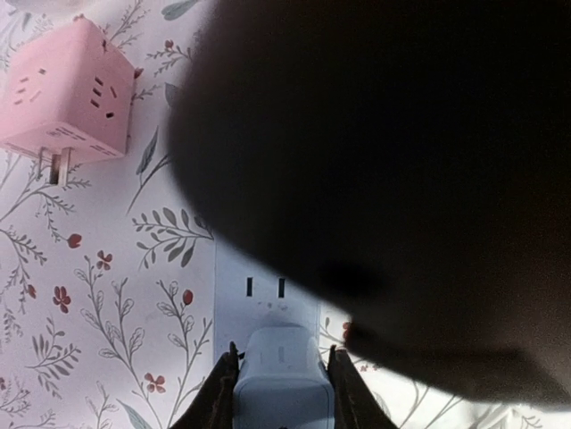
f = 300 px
Let me check the distance from the spot at pixel column 116, row 148 to the spot at pixel column 244, row 291.
[a] 6.6 cm
[b] 10.4 cm

b

closer to camera: the spot at pixel column 244, row 291 or the spot at pixel column 139, row 47?
[a] the spot at pixel column 244, row 291
[b] the spot at pixel column 139, row 47

a

Would you say the spot at pixel column 179, row 268 is behind the spot at pixel column 302, row 343, depth-wise, from the camera's view?
[a] No
[b] Yes

b

Tell me the distance from the viewpoint to the spot at pixel column 223, row 386.
[a] 14.1 cm
[b] 3.6 cm
[c] 27.9 cm
[d] 7.1 cm

d

How far away from the viewer does the spot at pixel column 72, row 391 sit?
[a] 14.4 cm
[b] 6.9 cm

a

